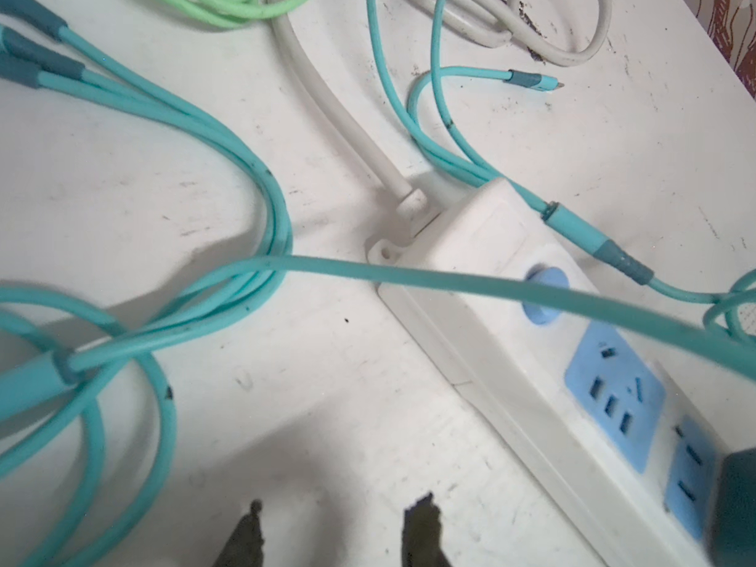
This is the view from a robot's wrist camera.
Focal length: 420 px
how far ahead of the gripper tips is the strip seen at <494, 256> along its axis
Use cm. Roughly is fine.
Roughly 5 centimeters.
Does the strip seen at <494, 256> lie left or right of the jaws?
Right.
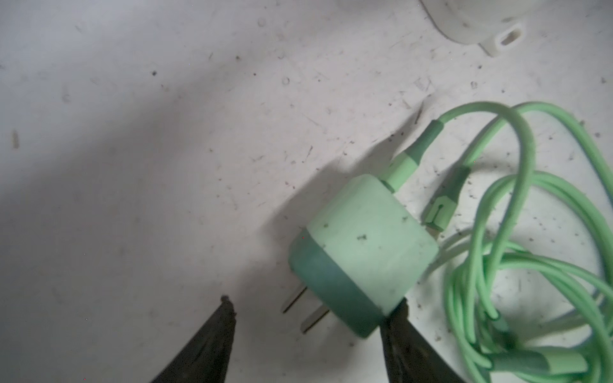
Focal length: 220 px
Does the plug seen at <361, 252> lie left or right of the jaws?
Right.
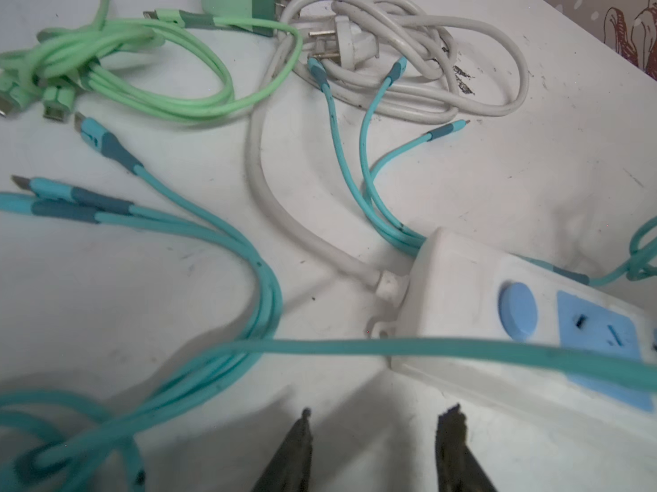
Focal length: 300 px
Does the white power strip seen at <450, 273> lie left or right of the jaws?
Right.
